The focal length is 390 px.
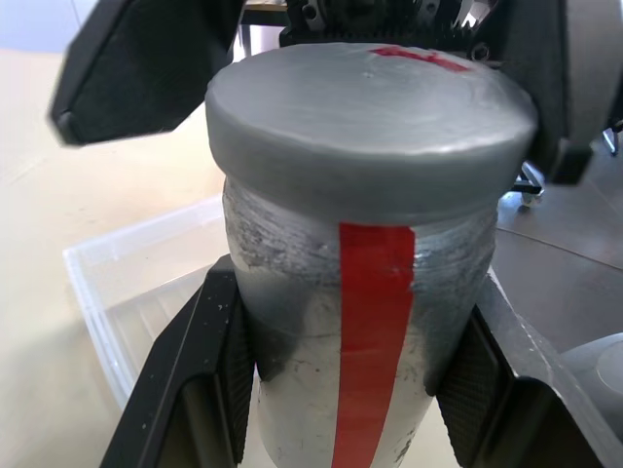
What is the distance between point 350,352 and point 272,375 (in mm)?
21

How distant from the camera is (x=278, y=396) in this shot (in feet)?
0.251

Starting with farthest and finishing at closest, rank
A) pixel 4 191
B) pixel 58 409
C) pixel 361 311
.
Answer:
pixel 4 191
pixel 58 409
pixel 361 311

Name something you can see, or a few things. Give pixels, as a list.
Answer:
- box (118,293)
- lid (370,121)

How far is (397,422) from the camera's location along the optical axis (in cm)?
7.5

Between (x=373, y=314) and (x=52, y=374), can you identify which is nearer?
(x=373, y=314)

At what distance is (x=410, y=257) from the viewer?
0.053m

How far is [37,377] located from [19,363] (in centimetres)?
1.6

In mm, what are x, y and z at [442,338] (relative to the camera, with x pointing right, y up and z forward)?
(21, -17, 63)

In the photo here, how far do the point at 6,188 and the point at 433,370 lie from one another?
0.396m

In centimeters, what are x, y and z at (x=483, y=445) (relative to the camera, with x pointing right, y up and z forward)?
(2.9, -3.5, 6.4)

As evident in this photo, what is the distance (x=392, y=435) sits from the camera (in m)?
0.078

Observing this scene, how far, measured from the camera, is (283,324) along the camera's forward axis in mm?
62

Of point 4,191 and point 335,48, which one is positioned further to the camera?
point 4,191

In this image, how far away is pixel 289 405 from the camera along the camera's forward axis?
0.246 feet

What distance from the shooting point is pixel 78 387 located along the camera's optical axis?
0.628 ft

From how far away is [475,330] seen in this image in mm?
64

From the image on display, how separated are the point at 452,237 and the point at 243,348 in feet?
0.138
